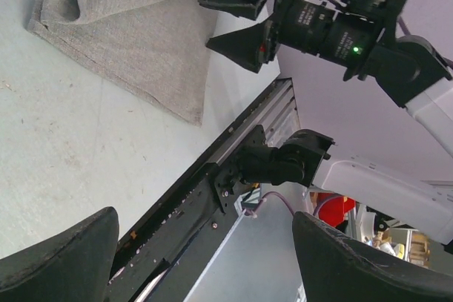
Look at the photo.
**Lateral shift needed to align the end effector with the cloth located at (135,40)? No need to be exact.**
Left by 8 cm.

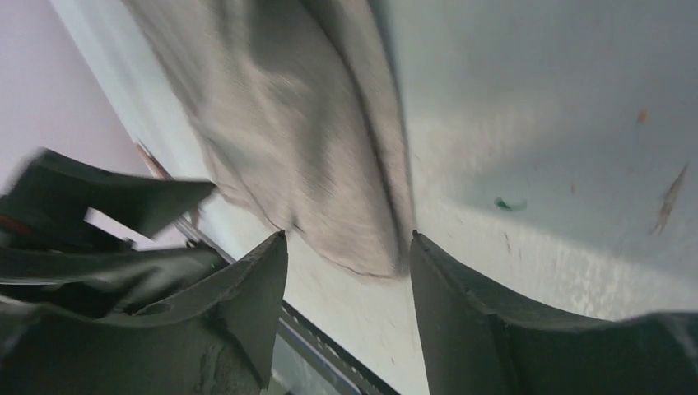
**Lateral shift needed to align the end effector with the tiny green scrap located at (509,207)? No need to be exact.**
Right by 6 cm.

